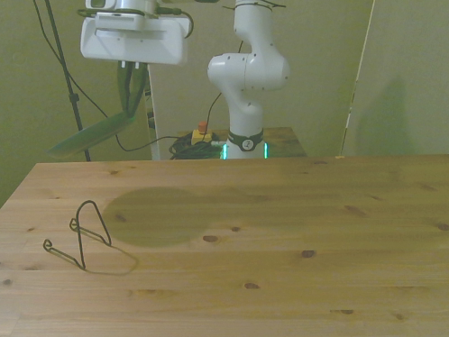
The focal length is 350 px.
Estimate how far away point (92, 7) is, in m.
0.62
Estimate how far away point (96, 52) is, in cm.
64.4
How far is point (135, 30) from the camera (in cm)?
61.9
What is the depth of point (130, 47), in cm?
62.5
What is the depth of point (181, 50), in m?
0.60
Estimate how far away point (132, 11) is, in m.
0.60
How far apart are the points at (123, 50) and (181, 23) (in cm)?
11.5
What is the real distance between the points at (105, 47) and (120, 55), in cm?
3.3
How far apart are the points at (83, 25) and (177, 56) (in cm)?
18.7
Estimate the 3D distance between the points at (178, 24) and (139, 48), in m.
0.08
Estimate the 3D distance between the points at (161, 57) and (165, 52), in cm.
1.0
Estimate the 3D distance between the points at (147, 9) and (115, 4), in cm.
5.4
